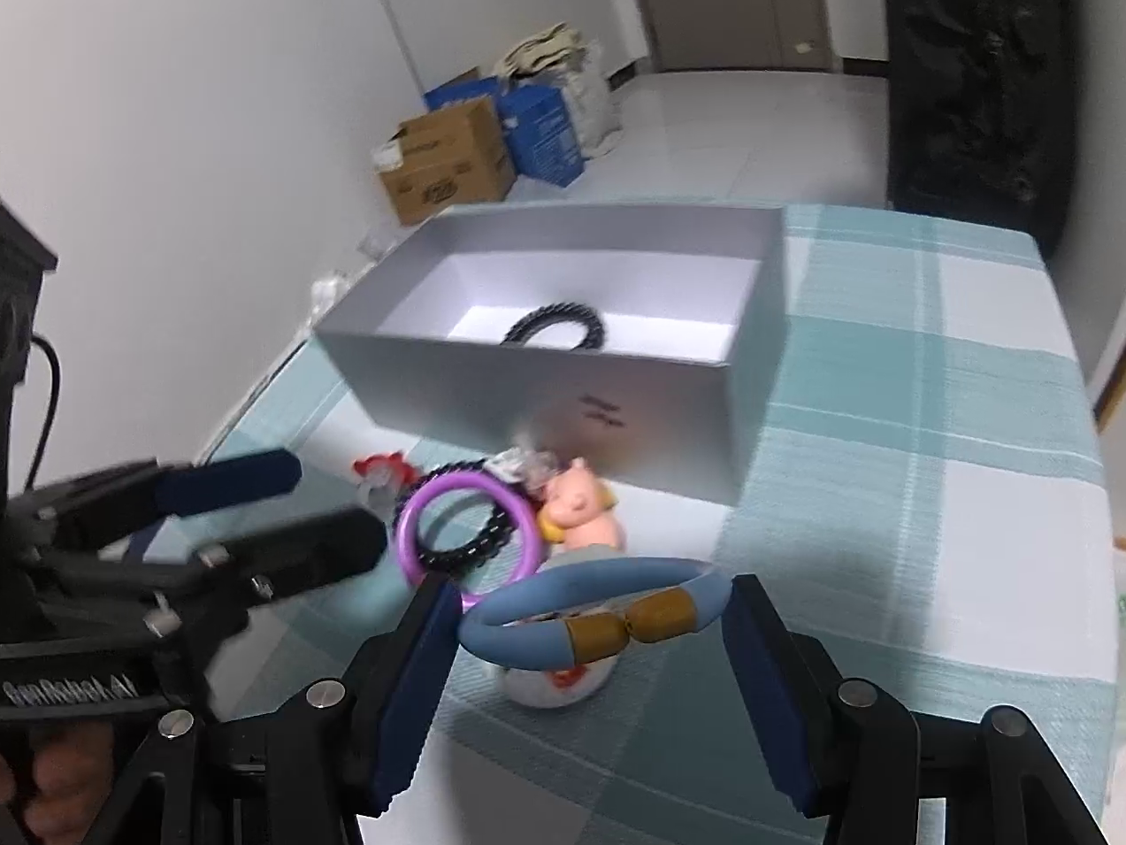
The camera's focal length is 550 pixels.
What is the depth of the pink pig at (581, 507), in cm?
18.8
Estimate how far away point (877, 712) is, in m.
0.066
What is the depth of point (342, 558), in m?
0.126
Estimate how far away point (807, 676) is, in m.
0.078
